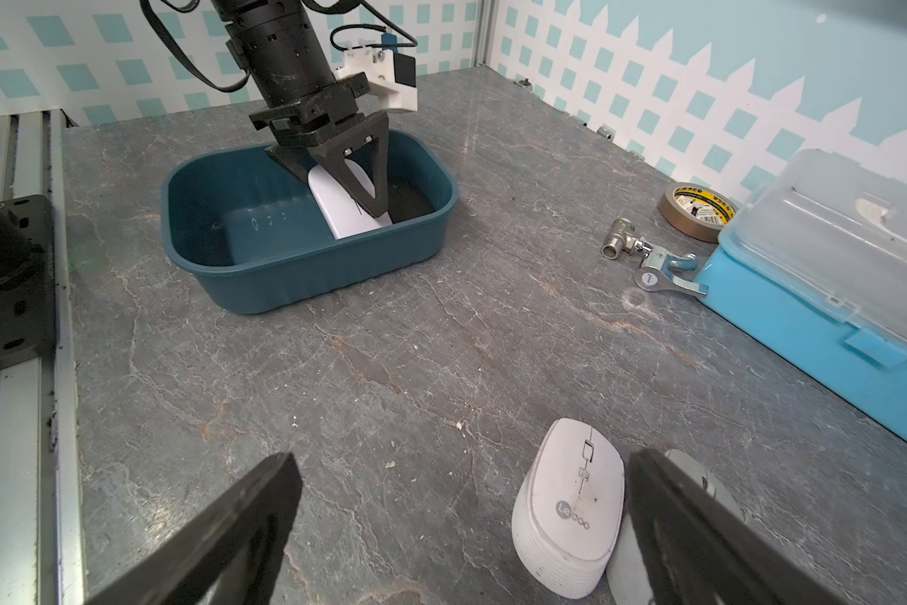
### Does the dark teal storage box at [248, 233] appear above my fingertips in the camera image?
Yes.

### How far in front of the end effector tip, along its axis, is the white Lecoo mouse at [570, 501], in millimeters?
Only counting the approach direction, the white Lecoo mouse at [570, 501] is forward of the fingertip plane by 74 millimeters.

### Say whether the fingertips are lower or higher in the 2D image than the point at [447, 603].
In the 2D image, the fingertips appear higher than the point at [447, 603].

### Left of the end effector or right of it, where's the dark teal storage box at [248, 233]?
Relative to the end effector, the dark teal storage box at [248, 233] falls on the left.

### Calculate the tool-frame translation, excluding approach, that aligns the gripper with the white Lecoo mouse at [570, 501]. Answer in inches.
Aligning the claw with the white Lecoo mouse at [570, 501] in the gripper's own frame takes 2.5 inches right and 4.8 inches down.

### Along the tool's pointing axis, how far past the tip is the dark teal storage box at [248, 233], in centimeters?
Ignoring sideways offset, the dark teal storage box at [248, 233] is ahead of the fingertips along the tool axis by 28.5 centimeters.

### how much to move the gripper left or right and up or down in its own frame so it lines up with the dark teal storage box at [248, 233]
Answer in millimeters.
The sideways and vertical offset from the gripper's axis to the dark teal storage box at [248, 233] is 228 millimeters left and 36 millimeters down.

